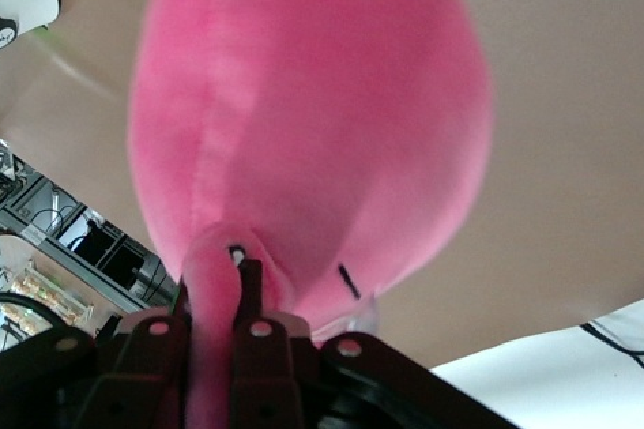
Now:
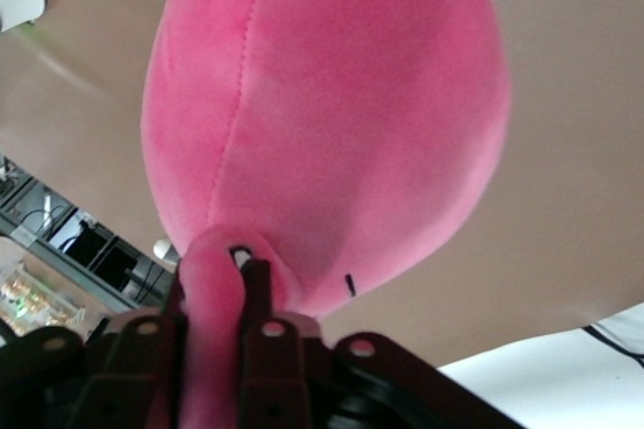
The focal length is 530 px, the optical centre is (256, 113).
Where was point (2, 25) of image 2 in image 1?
[18, 29]
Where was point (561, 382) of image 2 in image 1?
[561, 379]
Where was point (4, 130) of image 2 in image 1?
[17, 130]
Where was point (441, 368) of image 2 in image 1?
[438, 367]
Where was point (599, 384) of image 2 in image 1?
[598, 382]
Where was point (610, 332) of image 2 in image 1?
[607, 330]
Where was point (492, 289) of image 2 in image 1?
[492, 287]
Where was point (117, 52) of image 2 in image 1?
[129, 55]
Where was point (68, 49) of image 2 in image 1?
[81, 52]
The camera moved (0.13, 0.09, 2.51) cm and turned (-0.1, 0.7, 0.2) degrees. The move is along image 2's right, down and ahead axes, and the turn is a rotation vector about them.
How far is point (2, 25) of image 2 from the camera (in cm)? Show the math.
In image 1: (18, 29)
Lens distortion: small
With the camera's turn undone = (18, 29) rotated by (0.1, -0.7, -0.2) degrees = (10, 28)
Disparity in x = 10 − 2 = 8 px, too small to triangulate
Depth ≈ 80.7 cm
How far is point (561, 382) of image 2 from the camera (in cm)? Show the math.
In image 1: (561, 379)
Lens distortion: small
With the camera's turn undone = (561, 379) rotated by (0.1, -0.7, -0.2) degrees = (553, 375)
Disparity in x = 553 − 561 = -8 px, too small to triangulate
Depth ≈ 87.4 cm
